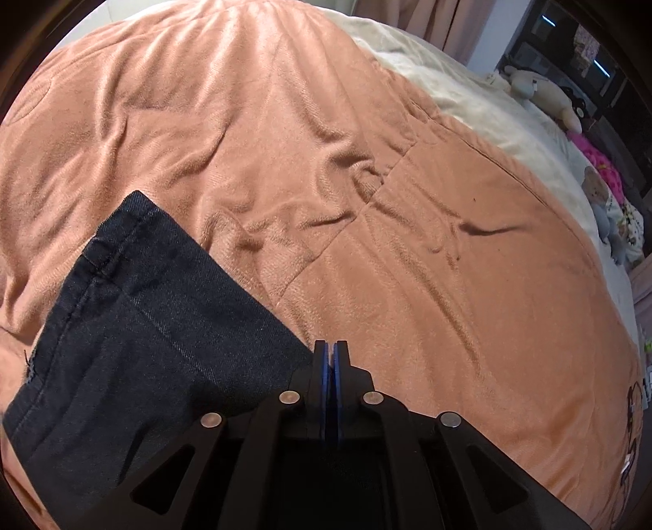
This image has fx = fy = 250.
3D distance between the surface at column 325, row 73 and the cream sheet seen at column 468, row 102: 29.0 centimeters
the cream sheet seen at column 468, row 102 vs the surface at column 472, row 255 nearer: the surface at column 472, row 255
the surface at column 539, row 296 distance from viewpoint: 18.9 centimeters
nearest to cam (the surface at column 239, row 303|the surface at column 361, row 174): the surface at column 239, row 303
